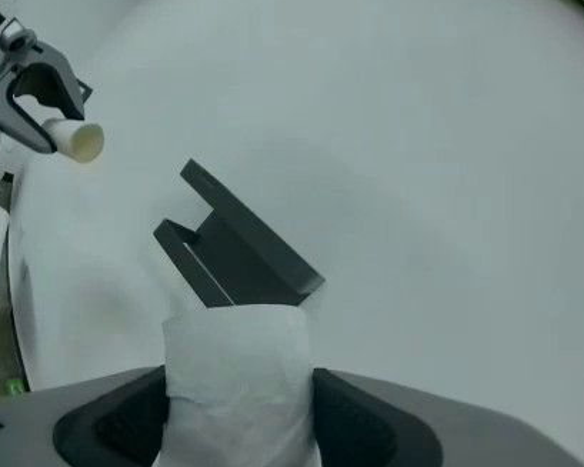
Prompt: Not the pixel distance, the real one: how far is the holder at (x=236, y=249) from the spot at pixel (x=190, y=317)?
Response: A string stretched from the holder at (x=236, y=249) to the spot at pixel (x=190, y=317) would measure 19.4 centimeters.

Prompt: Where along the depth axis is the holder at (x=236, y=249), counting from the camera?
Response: From the viewpoint of this photo, the holder at (x=236, y=249) is 26.7 centimeters away.

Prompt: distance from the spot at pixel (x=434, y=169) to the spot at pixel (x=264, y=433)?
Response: The distance from the spot at pixel (x=434, y=169) to the spot at pixel (x=264, y=433) is 29.9 centimeters.

